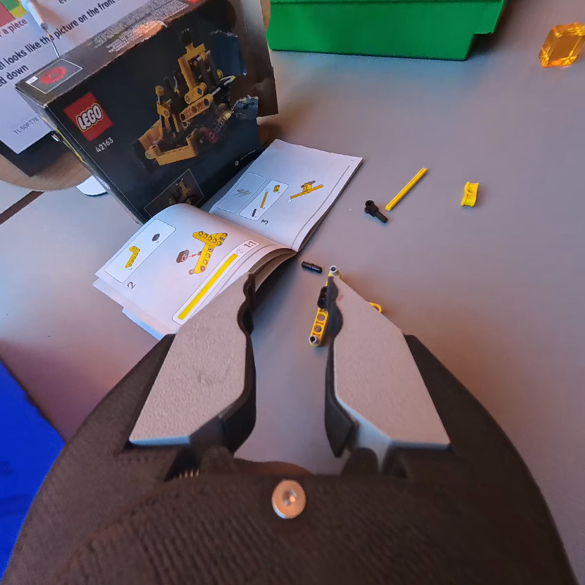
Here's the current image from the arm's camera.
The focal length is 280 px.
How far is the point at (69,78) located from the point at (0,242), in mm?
243 mm
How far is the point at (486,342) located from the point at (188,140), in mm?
266 mm
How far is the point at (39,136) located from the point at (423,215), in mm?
305 mm
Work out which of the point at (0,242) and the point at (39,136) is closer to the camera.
the point at (39,136)
